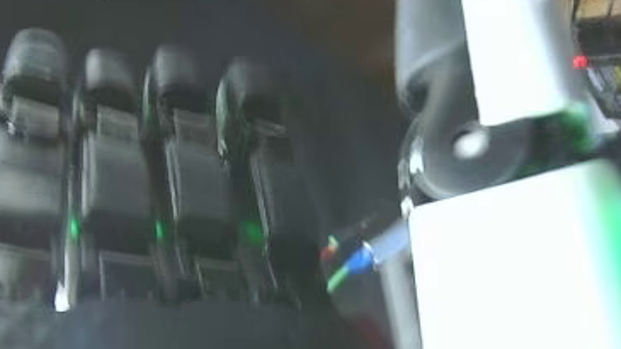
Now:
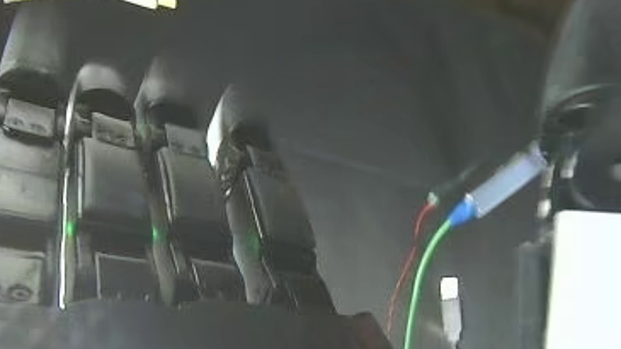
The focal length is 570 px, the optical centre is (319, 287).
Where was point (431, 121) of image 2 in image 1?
[338, 179]
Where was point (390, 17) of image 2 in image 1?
[312, 76]
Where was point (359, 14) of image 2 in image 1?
[284, 66]
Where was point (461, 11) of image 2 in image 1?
[378, 84]
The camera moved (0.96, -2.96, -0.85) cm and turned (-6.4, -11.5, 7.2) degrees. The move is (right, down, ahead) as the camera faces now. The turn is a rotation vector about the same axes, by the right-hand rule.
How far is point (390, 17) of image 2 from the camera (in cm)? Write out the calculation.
Match in image 1: (312, 76)
Lens distortion: small
Without the rotation = (312, 76) rotated by (6.4, 11.5, -7.2) degrees = (397, -8)
Disparity in y = -8 − 17 = -25 px
Pixels from centre = -8 − 287 = -295 px
Depth = (focal length × move down − pixels from centre × move ahead) ÷ disparity = (570 × (-2.96) − (-295) × (-0.85)) ÷ (-25) = (-1687.2 − 250.75) ÷ (-25) = -1937.95 ÷ (-25) = 77.5 cm
